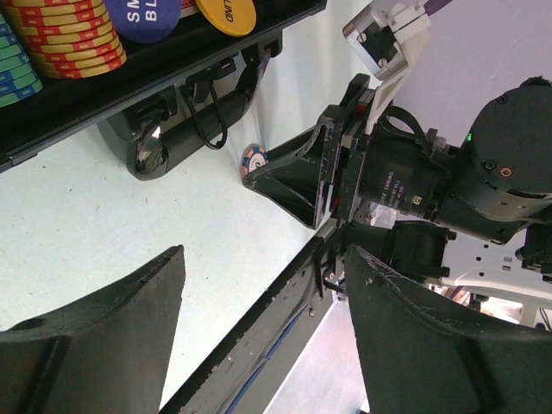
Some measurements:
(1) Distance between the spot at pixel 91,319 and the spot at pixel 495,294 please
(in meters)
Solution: 0.490
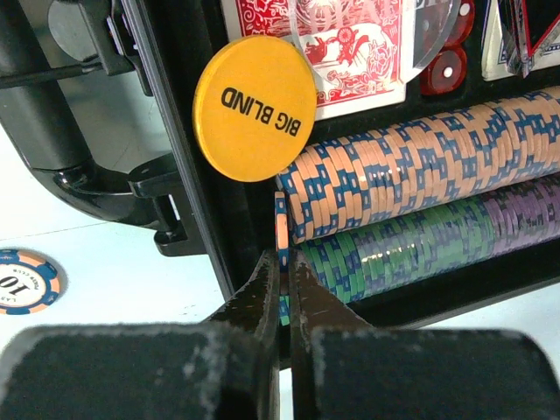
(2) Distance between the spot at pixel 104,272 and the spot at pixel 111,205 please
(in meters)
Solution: 0.067
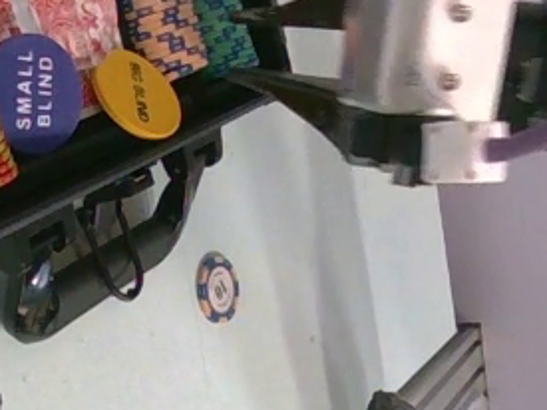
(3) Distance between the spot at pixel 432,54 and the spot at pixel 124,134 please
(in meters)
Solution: 0.164
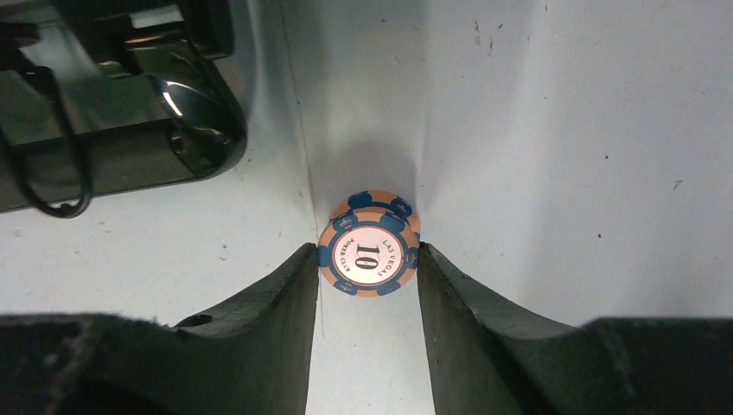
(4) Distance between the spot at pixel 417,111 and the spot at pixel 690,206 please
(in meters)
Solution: 0.125
